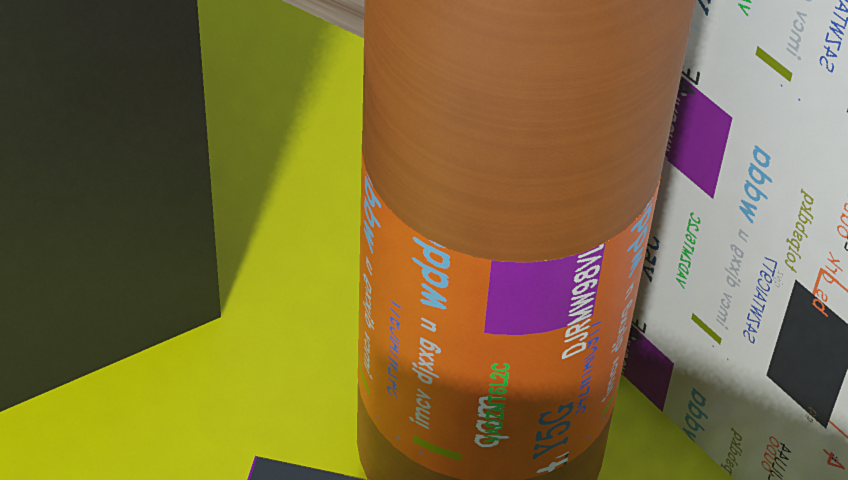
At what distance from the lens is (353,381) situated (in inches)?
27.31

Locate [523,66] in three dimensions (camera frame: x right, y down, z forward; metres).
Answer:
(0.024, -0.043, 0.473)

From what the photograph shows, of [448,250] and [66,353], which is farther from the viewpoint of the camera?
[66,353]

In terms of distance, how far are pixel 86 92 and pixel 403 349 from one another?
12.5 centimetres

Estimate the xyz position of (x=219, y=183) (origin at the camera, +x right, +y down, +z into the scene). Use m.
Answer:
(-0.080, -0.022, 0.750)

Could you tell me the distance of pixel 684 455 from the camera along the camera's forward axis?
0.679m

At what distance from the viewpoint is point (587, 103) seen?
48.6 centimetres

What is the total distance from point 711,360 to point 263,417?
160mm

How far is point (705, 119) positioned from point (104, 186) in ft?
0.638

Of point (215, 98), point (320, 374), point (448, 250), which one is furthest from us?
point (215, 98)

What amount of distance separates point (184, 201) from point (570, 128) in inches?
7.81

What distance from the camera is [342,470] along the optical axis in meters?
0.670

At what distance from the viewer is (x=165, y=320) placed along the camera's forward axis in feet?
2.273

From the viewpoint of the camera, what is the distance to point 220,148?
0.762 meters

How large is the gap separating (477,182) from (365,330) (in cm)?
11.3

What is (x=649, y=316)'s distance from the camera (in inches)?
26.11

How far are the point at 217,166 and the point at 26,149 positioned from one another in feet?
0.556

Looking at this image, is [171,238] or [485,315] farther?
[171,238]

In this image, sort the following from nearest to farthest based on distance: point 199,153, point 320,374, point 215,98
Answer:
point 199,153, point 320,374, point 215,98

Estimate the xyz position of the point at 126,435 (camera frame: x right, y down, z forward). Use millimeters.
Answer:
(-105, 69, 675)

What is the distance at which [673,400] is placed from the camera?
67.9 centimetres

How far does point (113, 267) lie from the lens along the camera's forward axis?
655 millimetres
